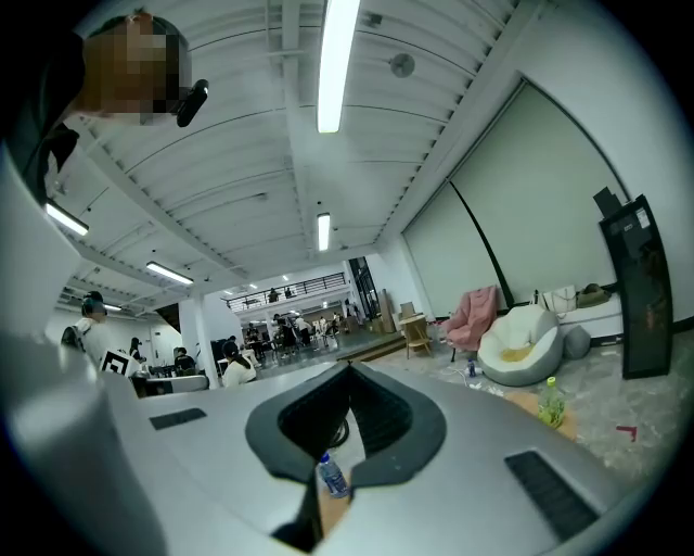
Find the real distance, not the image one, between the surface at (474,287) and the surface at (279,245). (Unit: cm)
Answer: 365 cm.
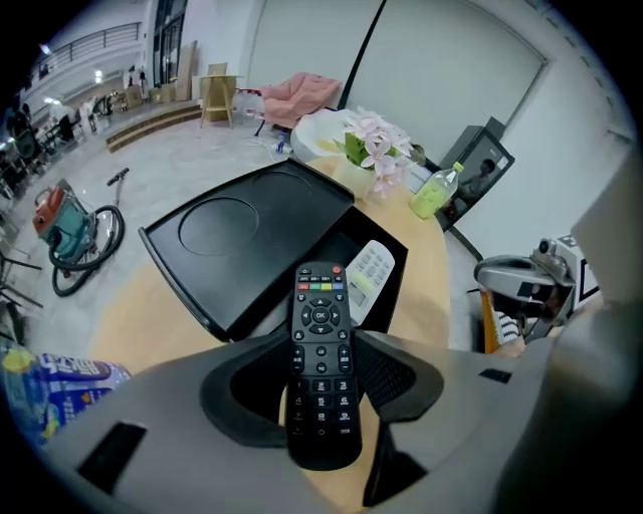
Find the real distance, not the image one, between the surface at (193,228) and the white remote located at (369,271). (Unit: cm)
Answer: 20 cm.
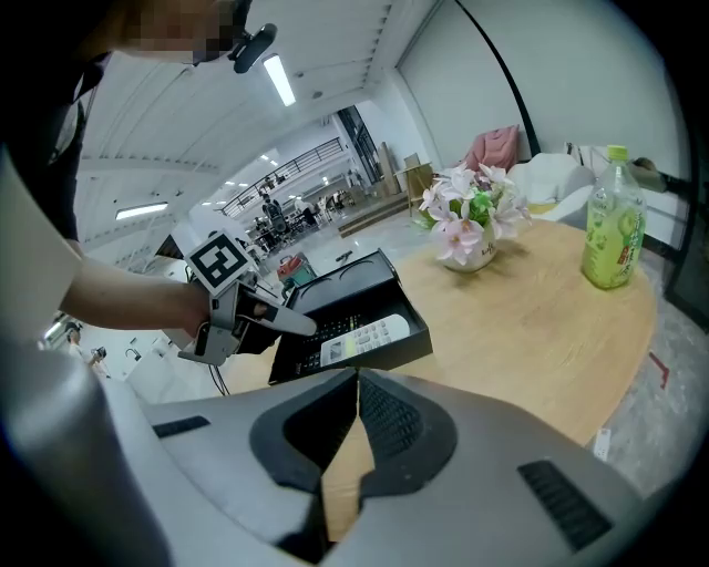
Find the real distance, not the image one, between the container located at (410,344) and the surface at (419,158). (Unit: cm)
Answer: 357 cm.
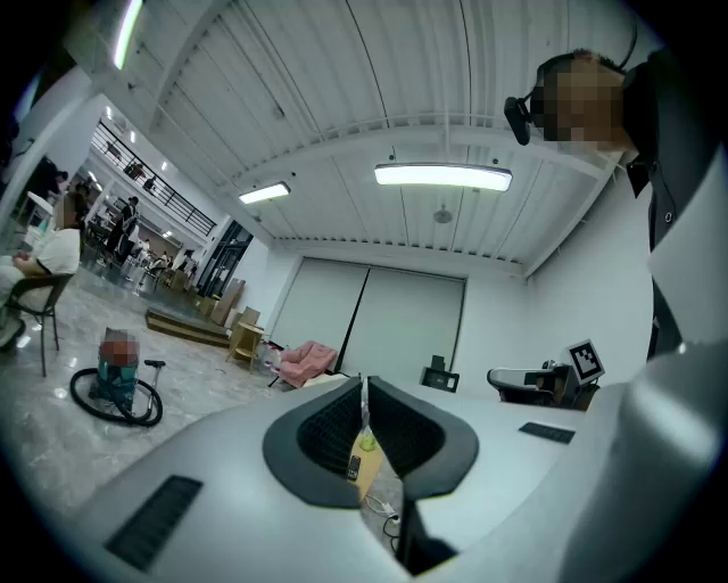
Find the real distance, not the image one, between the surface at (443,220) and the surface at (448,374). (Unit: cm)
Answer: 167 cm.
